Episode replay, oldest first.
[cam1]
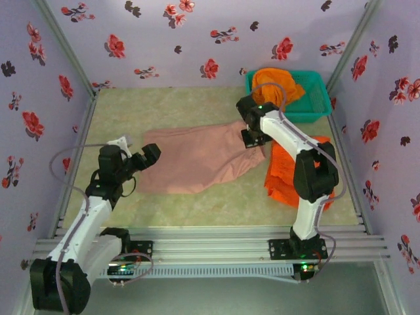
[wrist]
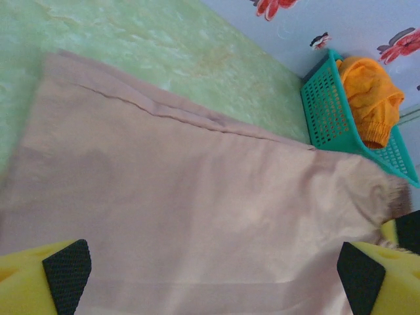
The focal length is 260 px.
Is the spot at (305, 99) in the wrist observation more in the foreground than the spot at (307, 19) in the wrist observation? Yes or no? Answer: no
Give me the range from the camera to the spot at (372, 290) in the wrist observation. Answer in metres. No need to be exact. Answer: 0.07 meters
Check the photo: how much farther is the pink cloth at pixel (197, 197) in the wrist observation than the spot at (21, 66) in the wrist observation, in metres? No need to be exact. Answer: 0.07 meters
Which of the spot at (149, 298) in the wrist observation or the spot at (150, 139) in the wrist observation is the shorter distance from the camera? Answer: the spot at (149, 298) in the wrist observation
